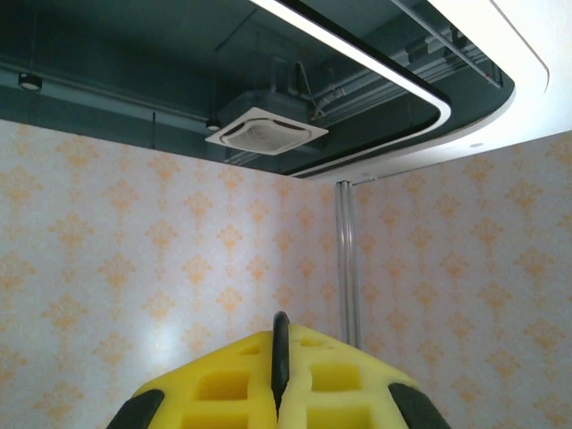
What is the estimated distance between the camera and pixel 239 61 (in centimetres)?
330.1

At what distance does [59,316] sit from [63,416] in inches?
5.57

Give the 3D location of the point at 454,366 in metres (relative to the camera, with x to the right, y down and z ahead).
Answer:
(0.354, 0.310, 0.714)

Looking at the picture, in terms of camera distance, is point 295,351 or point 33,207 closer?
point 295,351

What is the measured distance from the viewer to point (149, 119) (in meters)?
3.582

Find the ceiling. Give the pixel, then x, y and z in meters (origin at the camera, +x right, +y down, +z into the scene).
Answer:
(107, 63), at (-1.490, -1.305, 2.984)

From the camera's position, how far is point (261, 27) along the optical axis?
2935 mm

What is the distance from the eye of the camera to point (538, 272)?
615 mm

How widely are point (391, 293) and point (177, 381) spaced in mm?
832

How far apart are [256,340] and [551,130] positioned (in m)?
4.191

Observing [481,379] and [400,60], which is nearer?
[481,379]

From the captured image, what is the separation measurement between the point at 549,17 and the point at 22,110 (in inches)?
148.91

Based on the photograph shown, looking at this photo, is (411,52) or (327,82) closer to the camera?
(411,52)

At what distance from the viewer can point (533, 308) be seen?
24.38 inches

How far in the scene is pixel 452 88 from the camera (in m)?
3.077

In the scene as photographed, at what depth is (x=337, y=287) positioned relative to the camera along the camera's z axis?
2.970 feet

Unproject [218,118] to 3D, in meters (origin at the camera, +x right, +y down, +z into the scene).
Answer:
(-0.626, -0.960, 3.479)

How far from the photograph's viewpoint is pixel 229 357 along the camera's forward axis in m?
0.075
